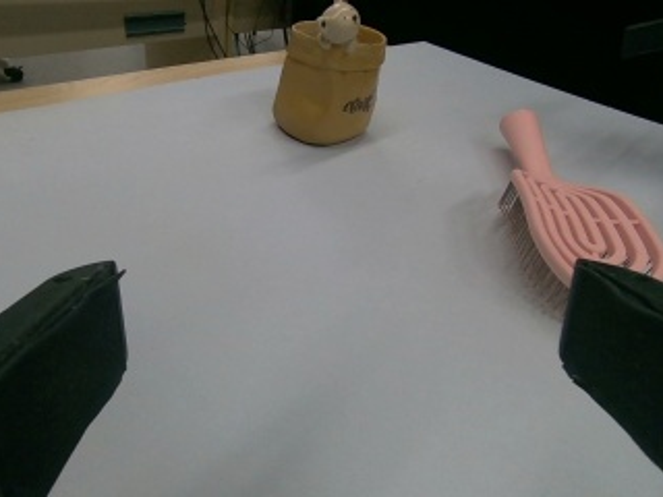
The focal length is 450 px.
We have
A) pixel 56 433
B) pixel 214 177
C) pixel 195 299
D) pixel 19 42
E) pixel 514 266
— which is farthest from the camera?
pixel 19 42

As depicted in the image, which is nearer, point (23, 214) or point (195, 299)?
point (195, 299)

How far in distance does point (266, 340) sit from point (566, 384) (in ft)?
0.45

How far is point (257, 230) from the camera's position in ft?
0.86

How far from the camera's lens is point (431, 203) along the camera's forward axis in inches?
12.55

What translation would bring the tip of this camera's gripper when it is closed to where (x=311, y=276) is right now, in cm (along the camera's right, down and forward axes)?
(-1.1, 0.7, 12.5)

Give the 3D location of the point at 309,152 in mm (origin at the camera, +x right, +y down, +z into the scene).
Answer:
(-18, -75, 351)

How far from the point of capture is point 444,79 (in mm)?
553

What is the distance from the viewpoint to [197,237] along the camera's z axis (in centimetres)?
24.8

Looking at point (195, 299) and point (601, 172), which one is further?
point (601, 172)

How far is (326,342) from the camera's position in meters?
0.20

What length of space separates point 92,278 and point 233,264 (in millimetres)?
158

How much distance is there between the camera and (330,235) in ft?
0.89

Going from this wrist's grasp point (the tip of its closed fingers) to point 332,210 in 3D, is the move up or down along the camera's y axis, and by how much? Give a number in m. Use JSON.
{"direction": "up", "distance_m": 0.032}

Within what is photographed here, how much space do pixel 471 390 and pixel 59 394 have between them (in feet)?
0.57

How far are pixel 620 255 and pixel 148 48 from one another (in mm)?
2167

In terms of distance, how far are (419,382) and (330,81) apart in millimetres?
227

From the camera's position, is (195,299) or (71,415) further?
(195,299)

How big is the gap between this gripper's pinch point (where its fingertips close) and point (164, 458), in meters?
0.10

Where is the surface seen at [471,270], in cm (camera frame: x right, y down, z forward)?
(8.0, 1.3, 26.7)

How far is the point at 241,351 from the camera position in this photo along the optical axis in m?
0.19

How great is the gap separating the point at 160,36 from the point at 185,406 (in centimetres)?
159.2

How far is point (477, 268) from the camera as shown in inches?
10.61

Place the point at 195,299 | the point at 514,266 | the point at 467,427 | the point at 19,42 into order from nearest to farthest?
the point at 467,427
the point at 195,299
the point at 514,266
the point at 19,42

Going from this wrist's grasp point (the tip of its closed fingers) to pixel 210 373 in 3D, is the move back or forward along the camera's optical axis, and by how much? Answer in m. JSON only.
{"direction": "forward", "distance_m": 0.067}

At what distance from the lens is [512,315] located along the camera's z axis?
0.24 m

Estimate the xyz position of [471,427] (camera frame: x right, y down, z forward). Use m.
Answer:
(0.056, 0.072, 0.184)
